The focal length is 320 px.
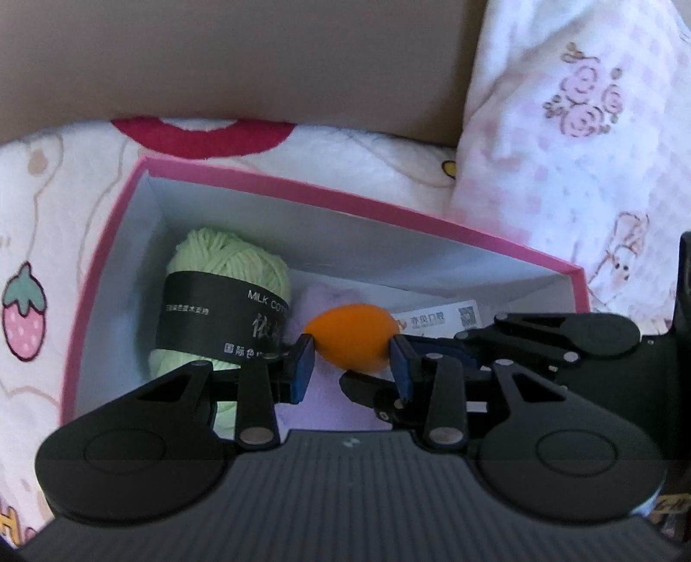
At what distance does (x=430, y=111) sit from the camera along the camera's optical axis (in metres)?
0.250

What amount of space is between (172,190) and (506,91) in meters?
0.232

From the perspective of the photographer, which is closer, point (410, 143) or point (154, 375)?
point (154, 375)

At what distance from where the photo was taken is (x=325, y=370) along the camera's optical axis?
0.620 feet

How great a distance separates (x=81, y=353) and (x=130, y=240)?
0.204ft

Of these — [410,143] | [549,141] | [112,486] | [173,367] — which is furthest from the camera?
[410,143]

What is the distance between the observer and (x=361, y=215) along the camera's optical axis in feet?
0.533

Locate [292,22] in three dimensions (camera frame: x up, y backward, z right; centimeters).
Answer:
(17.5, -17.9, -4.0)

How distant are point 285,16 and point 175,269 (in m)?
0.186

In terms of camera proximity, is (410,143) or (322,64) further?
(410,143)

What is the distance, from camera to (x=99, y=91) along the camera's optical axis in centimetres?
18.5

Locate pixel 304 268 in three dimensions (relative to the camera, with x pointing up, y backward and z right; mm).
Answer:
(0, -219, -30)

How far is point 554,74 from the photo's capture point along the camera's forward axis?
0.538ft

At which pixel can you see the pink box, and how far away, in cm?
(130, 203), 12.6 cm

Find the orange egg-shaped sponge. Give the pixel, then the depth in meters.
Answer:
[351,337], 0.152 meters

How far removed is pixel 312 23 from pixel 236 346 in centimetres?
21.6

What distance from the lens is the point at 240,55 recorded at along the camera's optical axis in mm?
197

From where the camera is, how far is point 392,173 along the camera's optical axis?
0.938 feet

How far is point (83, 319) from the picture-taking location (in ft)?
0.330
